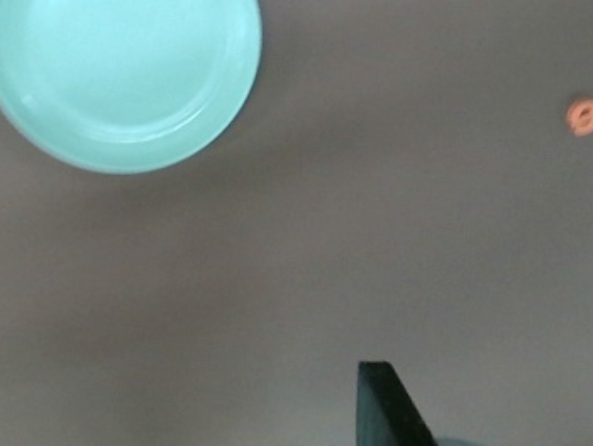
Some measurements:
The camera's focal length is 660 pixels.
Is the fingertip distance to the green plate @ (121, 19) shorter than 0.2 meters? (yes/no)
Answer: no
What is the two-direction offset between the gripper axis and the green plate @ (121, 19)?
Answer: left by 0.052 meters and up by 0.113 meters
